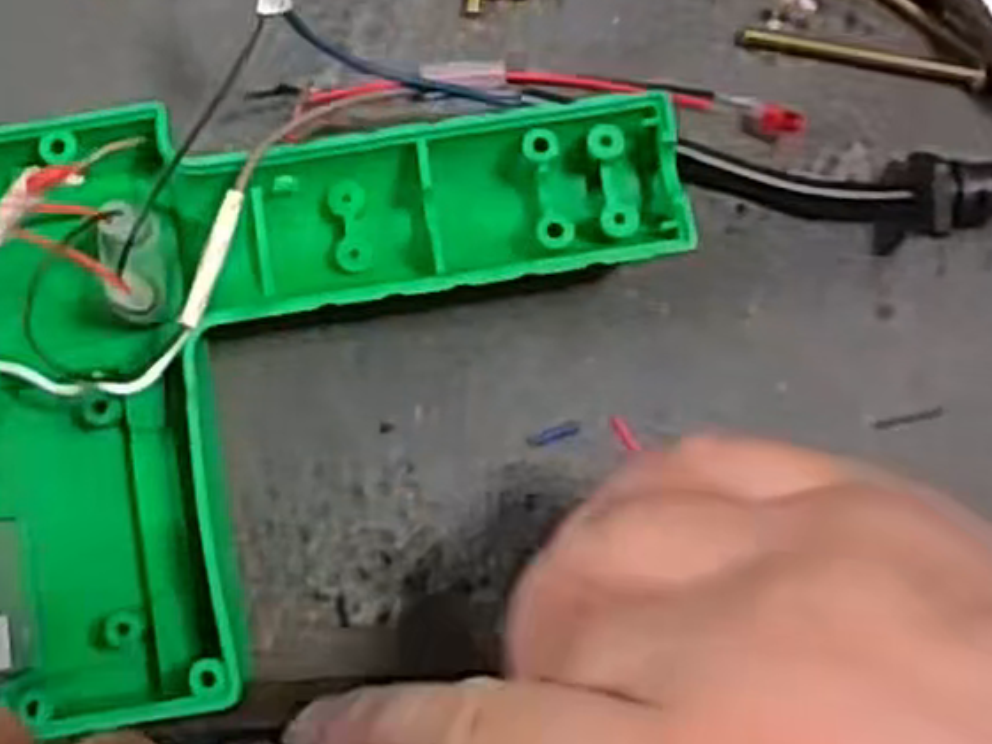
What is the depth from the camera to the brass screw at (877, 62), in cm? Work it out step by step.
Opposite edges: (736, 34), (987, 81)
True size across the line of sight ≈ 5.7 cm
Size in pixels = sqrt((987 - 736)^2 + (81 - 34)^2) = 255 px
Focal length ≈ 1310 px
Depth = focal length * true size / size in pixels = 1310 * 5.7 / 255 = 29.3 cm
